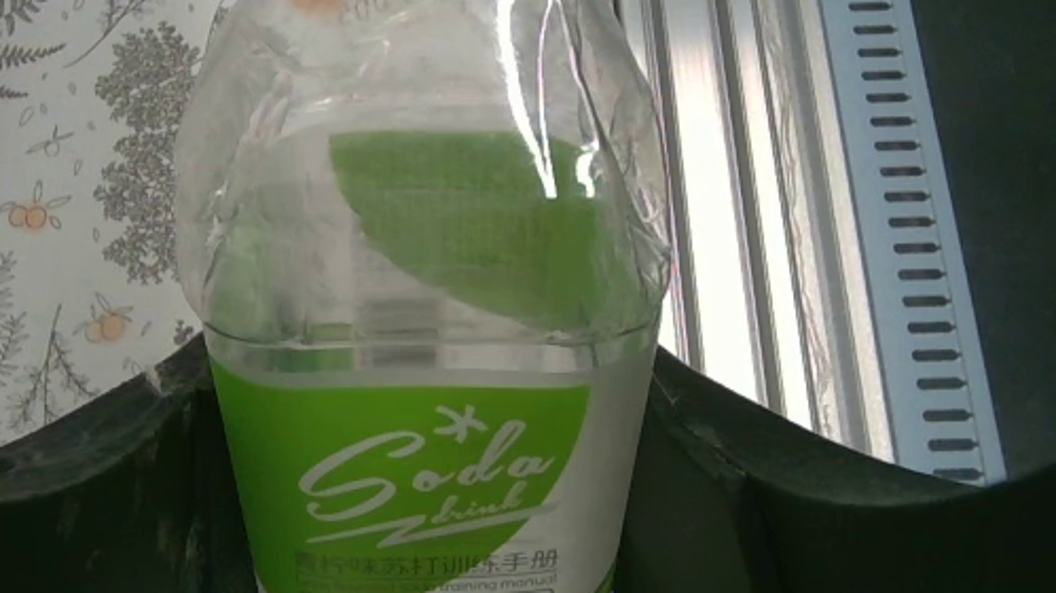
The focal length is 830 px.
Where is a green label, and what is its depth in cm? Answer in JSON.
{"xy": [403, 483], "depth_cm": 9.0}
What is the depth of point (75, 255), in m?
0.35
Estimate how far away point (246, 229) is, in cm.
8.4
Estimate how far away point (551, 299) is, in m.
0.08
